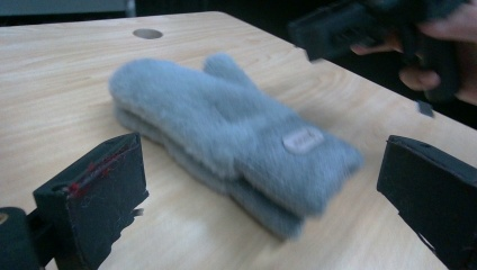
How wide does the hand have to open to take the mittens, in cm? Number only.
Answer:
9
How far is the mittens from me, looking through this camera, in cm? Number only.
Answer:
20
